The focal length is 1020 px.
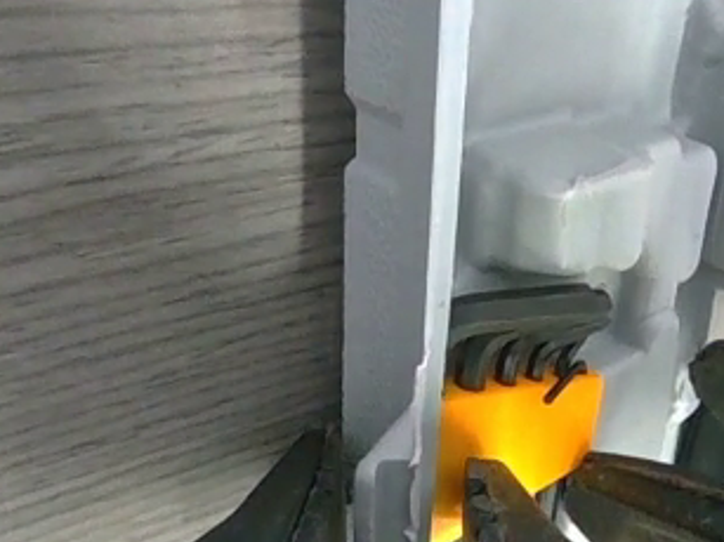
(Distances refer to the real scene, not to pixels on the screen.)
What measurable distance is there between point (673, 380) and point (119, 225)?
0.106m

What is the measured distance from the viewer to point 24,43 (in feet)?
0.342

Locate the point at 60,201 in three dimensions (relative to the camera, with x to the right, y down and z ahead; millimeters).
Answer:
(-32, -7, 113)

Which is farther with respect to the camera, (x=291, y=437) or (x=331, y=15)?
(x=291, y=437)

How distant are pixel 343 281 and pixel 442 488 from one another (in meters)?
0.032

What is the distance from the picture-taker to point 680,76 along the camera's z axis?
0.160 m

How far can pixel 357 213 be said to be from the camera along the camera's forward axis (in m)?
0.124

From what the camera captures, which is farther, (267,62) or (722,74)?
(722,74)

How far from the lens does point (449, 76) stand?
4.29 inches

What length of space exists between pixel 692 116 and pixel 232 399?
8.7cm

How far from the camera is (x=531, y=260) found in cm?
13.7

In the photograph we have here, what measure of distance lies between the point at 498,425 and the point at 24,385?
0.212 ft

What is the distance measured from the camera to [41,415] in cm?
12.0

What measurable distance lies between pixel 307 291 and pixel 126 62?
0.041m

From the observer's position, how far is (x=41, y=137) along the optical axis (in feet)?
0.356

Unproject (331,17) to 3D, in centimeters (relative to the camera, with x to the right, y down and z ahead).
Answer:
(-0.3, -3.0, 12.5)

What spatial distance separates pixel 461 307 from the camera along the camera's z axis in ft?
0.443

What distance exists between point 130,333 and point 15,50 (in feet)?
0.118

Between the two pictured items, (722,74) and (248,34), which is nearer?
(248,34)

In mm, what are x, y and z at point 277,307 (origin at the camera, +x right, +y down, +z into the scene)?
(-11, 5, 137)

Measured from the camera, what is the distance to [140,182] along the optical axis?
0.118 meters
